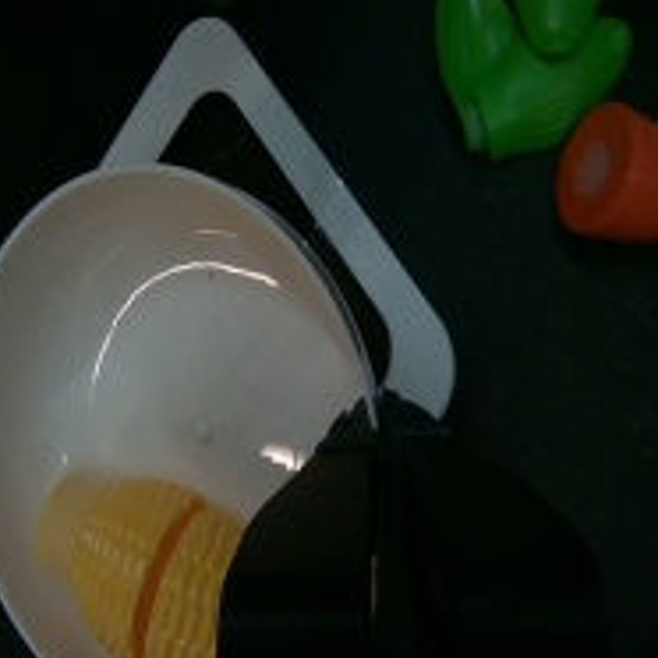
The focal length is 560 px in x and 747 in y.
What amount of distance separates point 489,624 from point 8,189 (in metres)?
0.332

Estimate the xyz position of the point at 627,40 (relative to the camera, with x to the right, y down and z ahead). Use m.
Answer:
(0.116, -0.084, 0.211)

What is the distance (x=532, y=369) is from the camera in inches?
8.81

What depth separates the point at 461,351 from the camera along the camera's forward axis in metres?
0.233

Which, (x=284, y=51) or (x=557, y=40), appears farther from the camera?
(x=284, y=51)

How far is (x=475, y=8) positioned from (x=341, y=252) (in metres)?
0.093

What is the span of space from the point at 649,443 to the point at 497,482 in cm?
15.1

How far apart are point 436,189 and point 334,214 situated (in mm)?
45

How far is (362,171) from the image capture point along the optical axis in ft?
0.824

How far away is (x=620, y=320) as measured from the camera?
213 millimetres

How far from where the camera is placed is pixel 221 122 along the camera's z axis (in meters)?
0.262

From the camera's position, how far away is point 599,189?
0.645 ft

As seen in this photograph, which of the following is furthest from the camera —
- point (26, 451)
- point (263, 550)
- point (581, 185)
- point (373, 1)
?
point (373, 1)

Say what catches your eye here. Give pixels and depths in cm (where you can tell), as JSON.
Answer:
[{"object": "stove", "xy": [210, 76], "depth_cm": 26.4}, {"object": "pan", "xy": [139, 472]}]

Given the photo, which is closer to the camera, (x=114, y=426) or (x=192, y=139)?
(x=114, y=426)

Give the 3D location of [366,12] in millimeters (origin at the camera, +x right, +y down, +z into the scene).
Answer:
(17, -108, 256)

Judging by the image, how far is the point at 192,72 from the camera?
26.7 centimetres

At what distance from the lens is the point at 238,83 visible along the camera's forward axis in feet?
0.849
